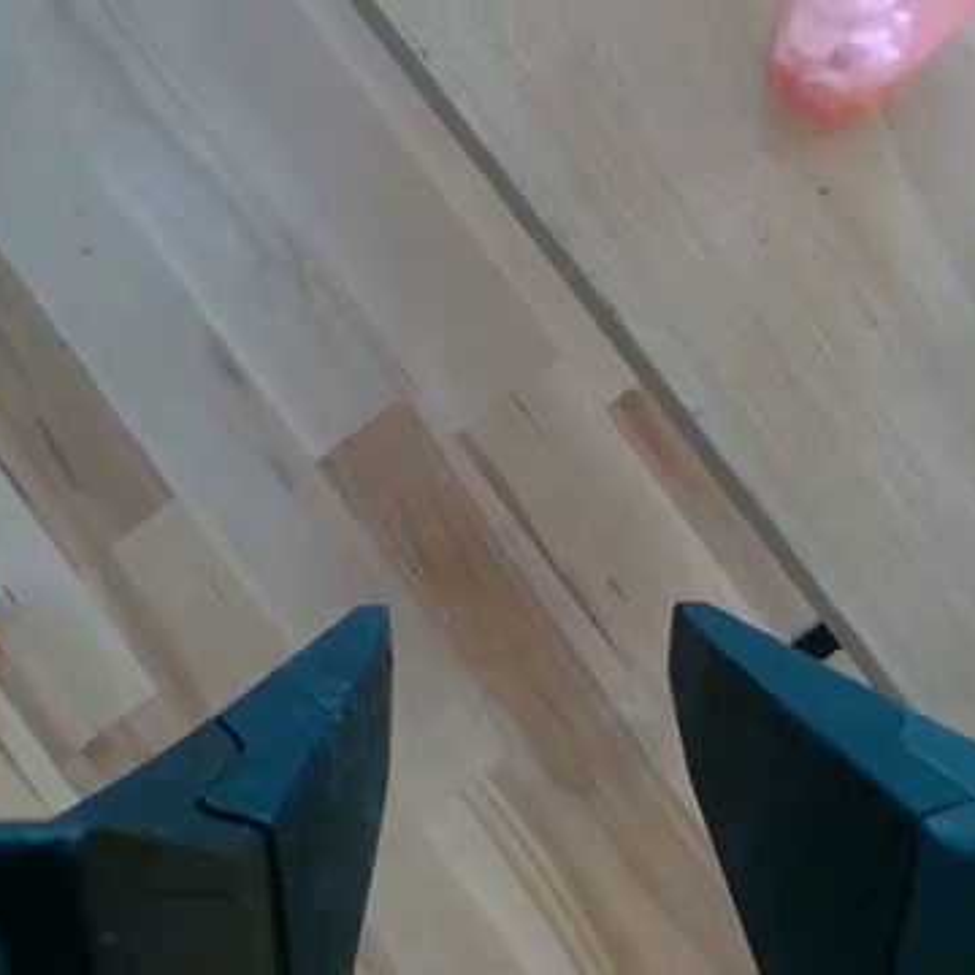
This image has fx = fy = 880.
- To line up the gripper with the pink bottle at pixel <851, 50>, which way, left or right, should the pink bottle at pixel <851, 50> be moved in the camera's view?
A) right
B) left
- B
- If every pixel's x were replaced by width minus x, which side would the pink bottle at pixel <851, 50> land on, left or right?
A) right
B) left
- B
